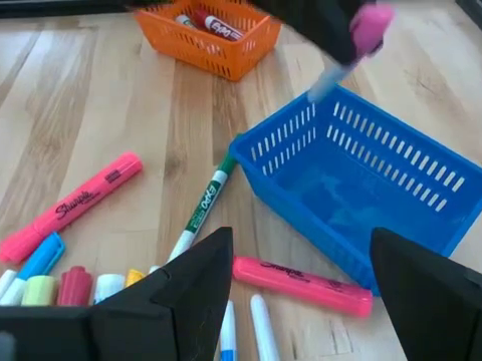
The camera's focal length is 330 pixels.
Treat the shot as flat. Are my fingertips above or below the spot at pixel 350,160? In the shot, the fingertips are below the spot at pixel 350,160.
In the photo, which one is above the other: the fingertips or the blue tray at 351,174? In the photo, the blue tray at 351,174 is above the fingertips.
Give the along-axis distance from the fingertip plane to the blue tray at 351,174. That'd be 0.173 m.
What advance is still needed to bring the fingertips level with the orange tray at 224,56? Close to 0.267 m.
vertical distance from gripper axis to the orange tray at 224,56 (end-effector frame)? 0.060 m up in the wrist view.
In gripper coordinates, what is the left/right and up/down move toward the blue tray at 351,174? It's 0.060 m right and 0.038 m down in the gripper's frame.
